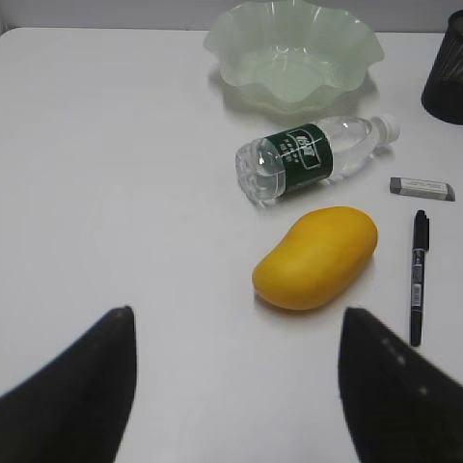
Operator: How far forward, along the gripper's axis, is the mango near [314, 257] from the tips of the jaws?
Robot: 231 mm or so.
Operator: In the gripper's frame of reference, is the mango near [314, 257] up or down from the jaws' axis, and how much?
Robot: The TCP, moving up or down in the gripper's own frame to center on the mango near [314, 257], needs to go 85 mm down.
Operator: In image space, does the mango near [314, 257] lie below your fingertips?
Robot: No.
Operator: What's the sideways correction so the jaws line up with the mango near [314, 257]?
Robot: 64 mm to the right to line up with the mango near [314, 257].
